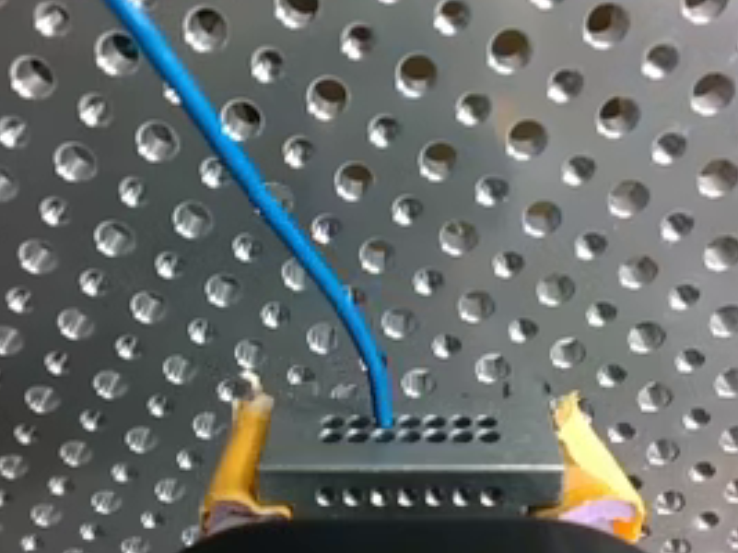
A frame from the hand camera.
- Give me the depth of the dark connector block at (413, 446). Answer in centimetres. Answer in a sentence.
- The depth at the dark connector block at (413, 446) is 11.3 centimetres.
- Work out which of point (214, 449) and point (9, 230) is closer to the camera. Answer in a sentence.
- The nearer to the camera, of point (214, 449) and point (9, 230), is point (9, 230).
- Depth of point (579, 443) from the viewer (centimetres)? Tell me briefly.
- Judging by eye, point (579, 443) is 11.8 centimetres from the camera.
